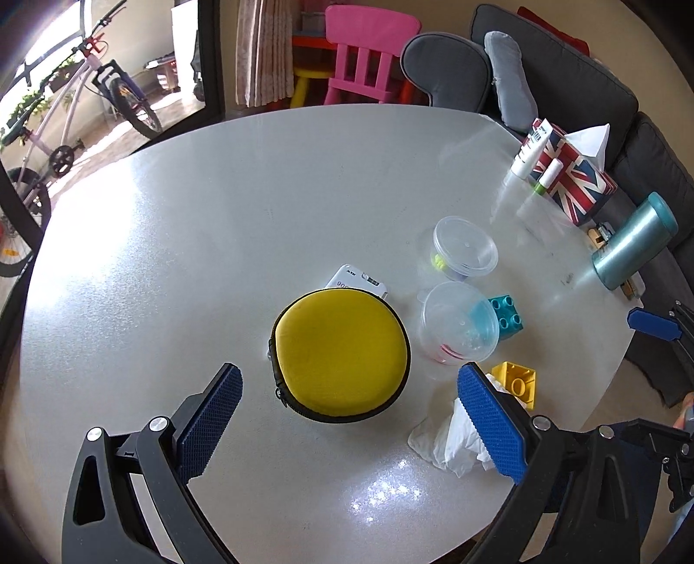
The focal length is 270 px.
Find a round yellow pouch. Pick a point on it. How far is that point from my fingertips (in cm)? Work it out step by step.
Where the fingertips would meet: at (350, 363), depth ≈ 13.1 cm
Round yellow pouch: at (338, 345), depth ≈ 13.6 cm
Ahead = object depth - fingertip depth = 13.6 - 13.1 = 0.5 cm
Right of the fingertips ≈ -0.6 cm
Down from the fingertips ≈ -0.8 cm
Straight-line distance = √(ahead² + right² + down²) = √(0.5² + (-0.6)² + (-0.8)²) = 1.1 cm
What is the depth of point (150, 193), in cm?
22.1
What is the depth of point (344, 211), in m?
0.23
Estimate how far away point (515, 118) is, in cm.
45.0
